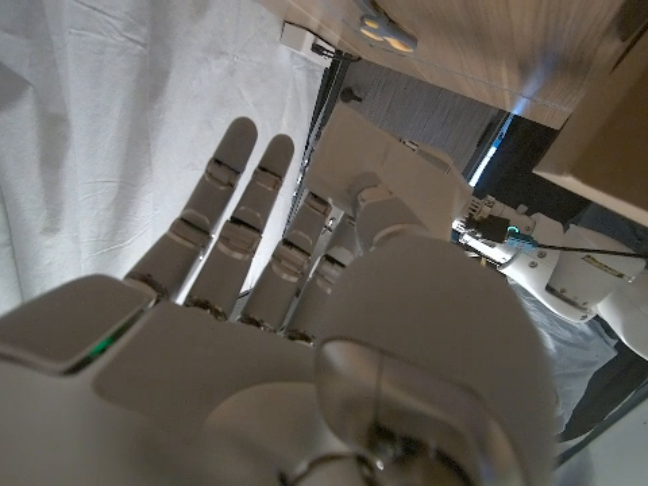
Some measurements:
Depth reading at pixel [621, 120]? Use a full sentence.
The camera depth at pixel [621, 120] is 4.7 in.
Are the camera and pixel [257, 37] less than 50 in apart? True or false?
True.
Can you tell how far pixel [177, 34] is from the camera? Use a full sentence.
The image puts pixel [177, 34] at a depth of 21.5 in.
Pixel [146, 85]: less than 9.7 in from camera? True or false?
False.
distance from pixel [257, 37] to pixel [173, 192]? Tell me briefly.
Straight-line distance, pixel [257, 37] to pixel [173, 192]: 15.3 in.
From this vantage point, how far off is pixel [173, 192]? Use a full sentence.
In this image, the depth of pixel [173, 192] is roughly 27.0 in.
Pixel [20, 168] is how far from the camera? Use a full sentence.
The estimated depth of pixel [20, 168] from the camera is 16.7 in.
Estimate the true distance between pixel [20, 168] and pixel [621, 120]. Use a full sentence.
Between pixel [20, 168] and pixel [621, 120], the distance is 25.9 in.
